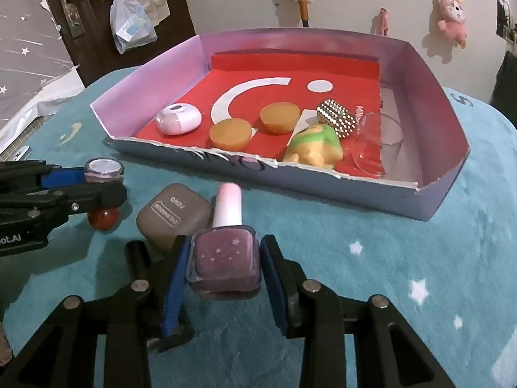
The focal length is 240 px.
- the pink nail polish bottle at (224, 259) measured width (centimetres): 3.2
- measured depth of the taupe compact (centimetres): 15.8
- Euclidean the red ball at (100, 219)–the taupe compact at (177, 210) (centimetres): 6.2
- the pink nail polish bottle at (224, 259) z distance from camera (centimetres): 10.5
